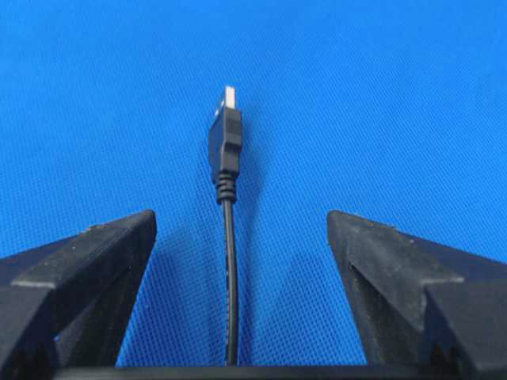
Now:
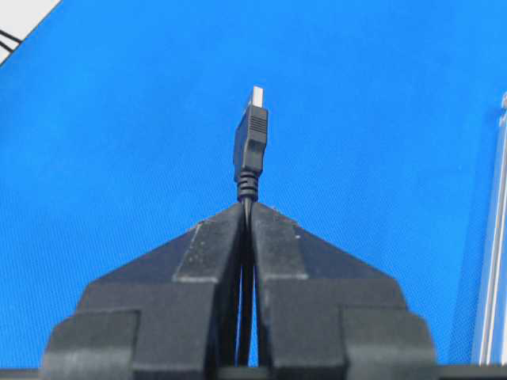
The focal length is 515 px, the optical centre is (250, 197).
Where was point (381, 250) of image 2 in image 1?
[434, 162]
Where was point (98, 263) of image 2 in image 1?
[64, 179]
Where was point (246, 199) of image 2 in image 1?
moved
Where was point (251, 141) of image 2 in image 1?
moved
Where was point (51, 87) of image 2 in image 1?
out of view
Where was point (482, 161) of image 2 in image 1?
out of view
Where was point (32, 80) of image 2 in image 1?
out of view
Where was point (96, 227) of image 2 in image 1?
[61, 137]
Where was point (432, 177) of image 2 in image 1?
[492, 76]
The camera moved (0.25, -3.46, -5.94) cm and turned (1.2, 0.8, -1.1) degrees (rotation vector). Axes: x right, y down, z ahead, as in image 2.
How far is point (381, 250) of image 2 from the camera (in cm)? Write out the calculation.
Same point in image 1: (434, 162)
Lens distortion: small
Without the rotation = (434, 162) rotated by (-1.2, -0.8, 1.1) degrees = (426, 176)
Disparity in y = 176 - 250 = -74 px
Pixels from centre = 176 - 197 = -21 px
Depth = (focal length * move down - pixels from centre * move ahead) / disparity = (515 * (-3.46) - (-21) * (-5.94)) / (-74) = (-1781.9 - 124.74) / (-74) = -1906.64 / (-74) = 25.8 cm
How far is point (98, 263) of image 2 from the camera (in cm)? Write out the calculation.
Same point in image 1: (64, 179)
Lens distortion: small
Without the rotation = (64, 179) rotated by (-1.2, -0.8, 1.1) degrees = (56, 186)
Disparity in y = 186 - 263 = -77 px
Pixels from centre = 186 - 197 = -11 px
Depth = (focal length * move down - pixels from centre * move ahead) / disparity = (515 * (-3.46) - (-11) * (-5.94)) / (-77) = (-1781.9 - 65.34) / (-77) = -1847.24 / (-77) = 24.0 cm
